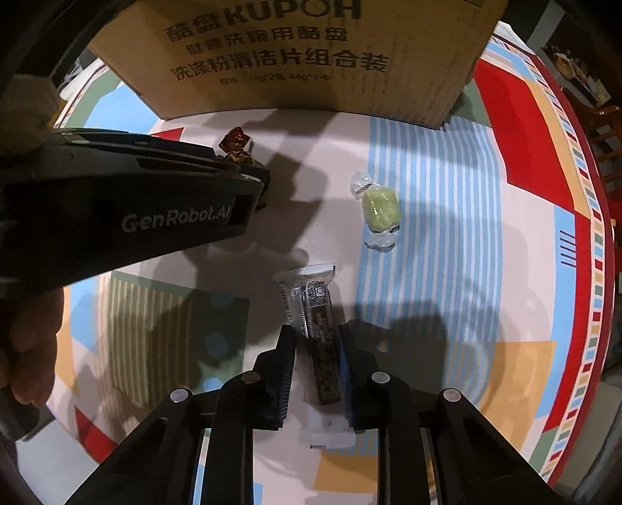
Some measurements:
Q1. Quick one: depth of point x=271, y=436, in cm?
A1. 12.4 centimeters

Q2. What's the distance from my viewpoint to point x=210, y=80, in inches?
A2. 4.3 inches

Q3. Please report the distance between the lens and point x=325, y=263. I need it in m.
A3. 0.129 meters

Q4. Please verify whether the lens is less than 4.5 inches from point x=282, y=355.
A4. Yep

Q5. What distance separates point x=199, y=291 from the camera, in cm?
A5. 13.6 centimeters

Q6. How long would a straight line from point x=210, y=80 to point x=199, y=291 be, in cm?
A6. 14.0 centimeters

